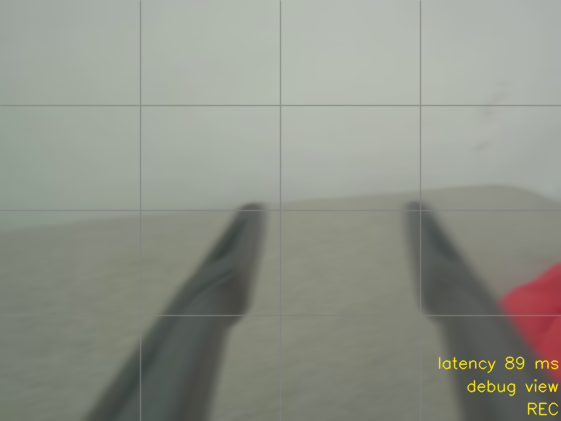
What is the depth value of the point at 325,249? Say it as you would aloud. thirty-seven centimetres
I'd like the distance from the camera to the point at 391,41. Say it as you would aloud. fifty-seven centimetres
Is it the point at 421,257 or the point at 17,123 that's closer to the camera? the point at 421,257
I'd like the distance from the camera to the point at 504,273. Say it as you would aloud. thirty-four centimetres
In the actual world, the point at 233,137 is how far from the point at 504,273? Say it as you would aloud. forty-two centimetres
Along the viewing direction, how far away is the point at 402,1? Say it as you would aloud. fifty-four centimetres
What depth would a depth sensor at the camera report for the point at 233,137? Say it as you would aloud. fifty-seven centimetres
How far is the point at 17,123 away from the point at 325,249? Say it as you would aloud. forty-one centimetres
